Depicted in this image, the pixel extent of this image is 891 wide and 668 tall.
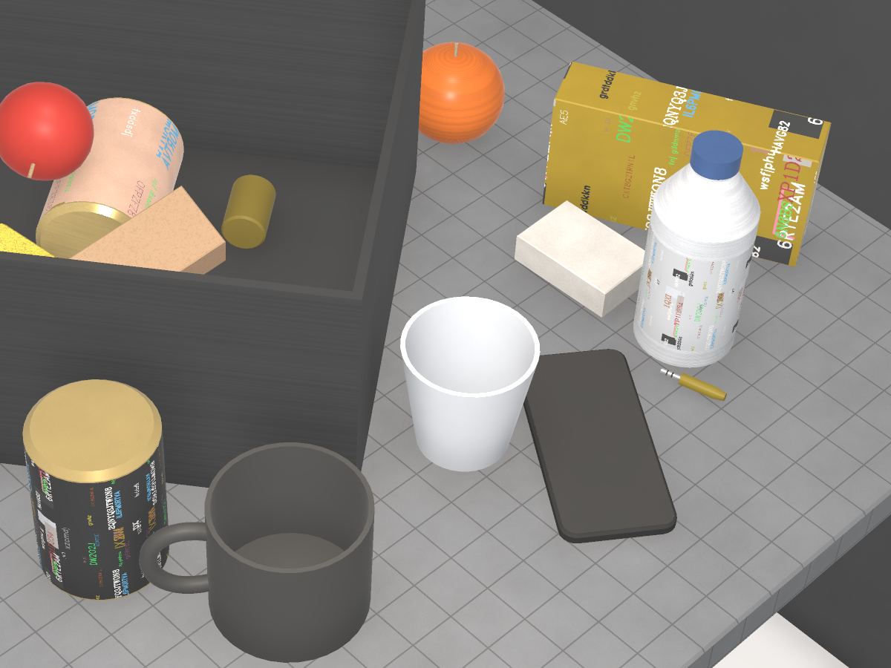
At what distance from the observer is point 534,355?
1.255 meters

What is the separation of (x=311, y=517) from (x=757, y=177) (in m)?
0.378

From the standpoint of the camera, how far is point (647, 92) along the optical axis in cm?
140.7

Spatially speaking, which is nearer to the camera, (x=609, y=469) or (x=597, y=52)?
(x=609, y=469)

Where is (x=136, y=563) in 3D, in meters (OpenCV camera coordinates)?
(-0.171, 0.127, 1.198)

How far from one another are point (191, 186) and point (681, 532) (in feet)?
1.376

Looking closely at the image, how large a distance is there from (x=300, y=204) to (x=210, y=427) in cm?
25.6

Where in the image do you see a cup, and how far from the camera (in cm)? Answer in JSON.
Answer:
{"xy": [467, 364], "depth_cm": 131.3}

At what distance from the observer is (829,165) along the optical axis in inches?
68.55

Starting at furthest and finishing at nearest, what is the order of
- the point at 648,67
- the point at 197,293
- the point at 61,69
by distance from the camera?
the point at 648,67 → the point at 61,69 → the point at 197,293

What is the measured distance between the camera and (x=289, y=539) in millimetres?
1247

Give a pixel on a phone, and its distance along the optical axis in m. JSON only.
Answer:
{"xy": [596, 449], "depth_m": 1.302}

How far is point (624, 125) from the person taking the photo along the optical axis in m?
1.396

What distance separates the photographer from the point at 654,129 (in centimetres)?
139.0

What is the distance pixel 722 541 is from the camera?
1267mm

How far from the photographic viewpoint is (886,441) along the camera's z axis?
1330 mm

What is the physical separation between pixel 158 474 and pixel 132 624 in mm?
93

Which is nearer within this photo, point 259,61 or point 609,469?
point 609,469

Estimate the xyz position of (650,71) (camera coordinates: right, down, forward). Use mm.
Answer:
(174, -224, 1844)
